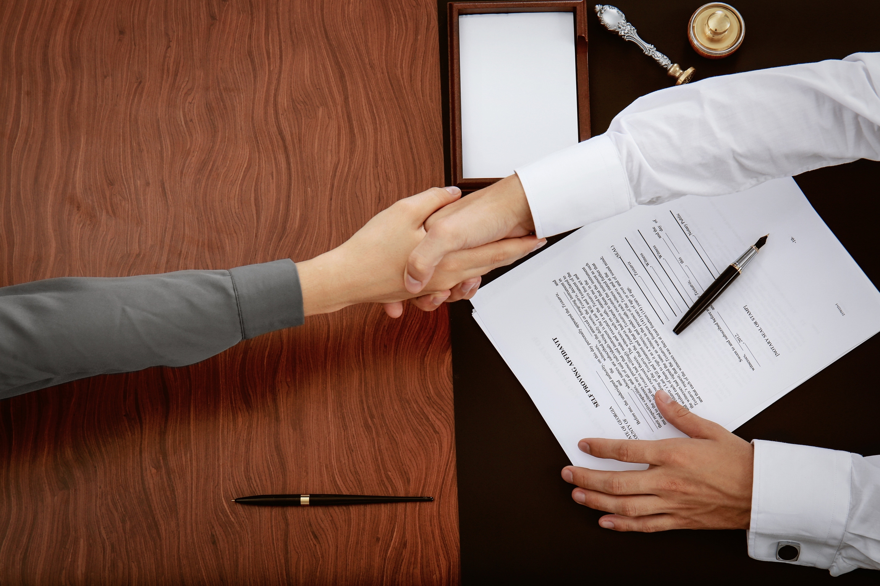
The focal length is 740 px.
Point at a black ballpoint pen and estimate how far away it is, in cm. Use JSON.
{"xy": [324, 500], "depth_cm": 66.8}
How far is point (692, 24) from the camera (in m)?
0.724
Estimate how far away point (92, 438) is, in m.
0.680
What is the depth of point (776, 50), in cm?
73.5
